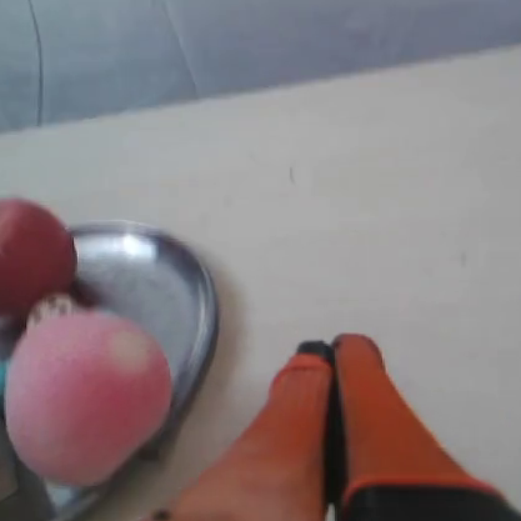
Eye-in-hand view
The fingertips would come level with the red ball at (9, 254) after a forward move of 258 mm.
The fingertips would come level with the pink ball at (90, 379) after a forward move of 131 mm.
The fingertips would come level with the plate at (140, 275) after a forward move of 306 mm.
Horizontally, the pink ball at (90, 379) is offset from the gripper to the left.
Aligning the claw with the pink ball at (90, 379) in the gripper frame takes 106 mm left and 88 mm down.
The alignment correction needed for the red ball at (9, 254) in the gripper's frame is 201 mm left and 82 mm down.
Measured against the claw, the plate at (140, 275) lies left.
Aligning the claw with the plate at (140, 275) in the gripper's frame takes 138 mm left and 120 mm down.
